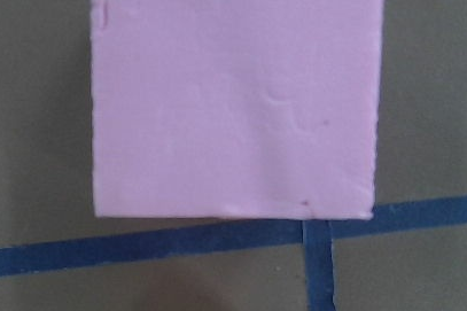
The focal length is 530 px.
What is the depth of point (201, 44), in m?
0.11
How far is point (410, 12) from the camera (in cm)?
17.1
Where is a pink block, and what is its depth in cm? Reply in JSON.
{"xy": [235, 41], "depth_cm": 11.3}
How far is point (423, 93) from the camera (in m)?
0.17
